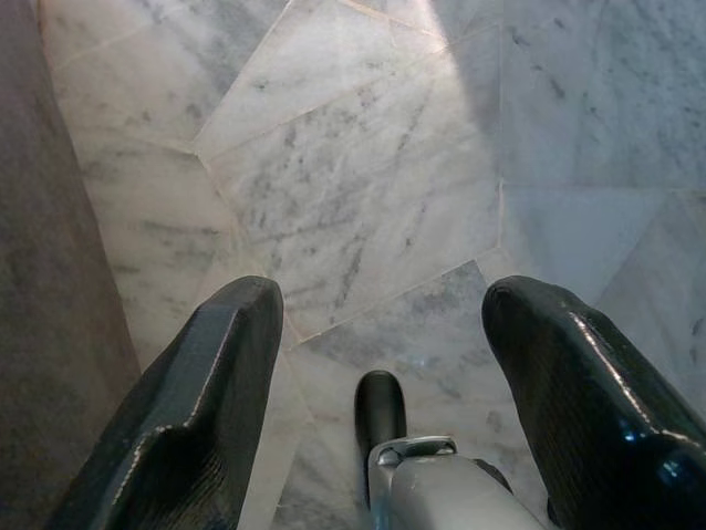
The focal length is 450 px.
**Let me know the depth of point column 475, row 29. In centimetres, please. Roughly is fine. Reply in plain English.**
The camera is separated from point column 475, row 29 by 70 centimeters.

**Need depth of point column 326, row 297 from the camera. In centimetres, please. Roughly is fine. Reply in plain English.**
In camera coordinates, point column 326, row 297 has a depth of 66 centimeters.

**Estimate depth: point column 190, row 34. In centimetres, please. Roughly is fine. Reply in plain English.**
From the lens, point column 190, row 34 is about 71 centimeters away.

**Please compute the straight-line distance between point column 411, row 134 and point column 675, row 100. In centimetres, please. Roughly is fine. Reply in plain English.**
Taking depth into account, point column 411, row 134 and point column 675, row 100 are 42 centimeters apart.

